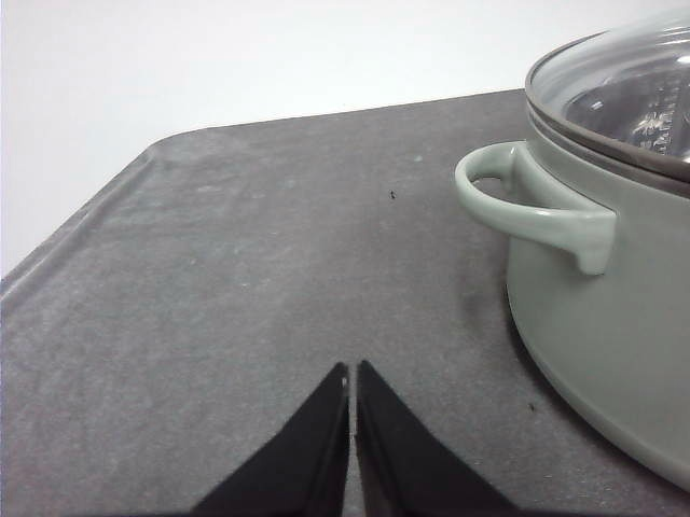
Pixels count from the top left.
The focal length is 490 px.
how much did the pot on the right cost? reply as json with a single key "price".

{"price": "can't tell from the photo"}

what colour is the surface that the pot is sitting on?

the surface is grey.

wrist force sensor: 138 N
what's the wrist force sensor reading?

the wrist force sensor reads 138 N.

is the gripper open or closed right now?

it looks closed

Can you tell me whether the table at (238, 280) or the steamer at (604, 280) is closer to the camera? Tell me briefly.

I'd say the steamer.

